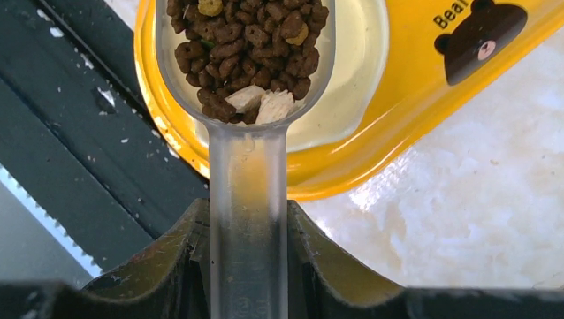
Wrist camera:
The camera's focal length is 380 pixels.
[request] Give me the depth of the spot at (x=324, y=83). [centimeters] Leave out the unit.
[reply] 12.1
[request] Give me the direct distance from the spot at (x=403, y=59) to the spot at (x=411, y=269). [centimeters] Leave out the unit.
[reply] 15.4
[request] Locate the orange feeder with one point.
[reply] (x=460, y=68)
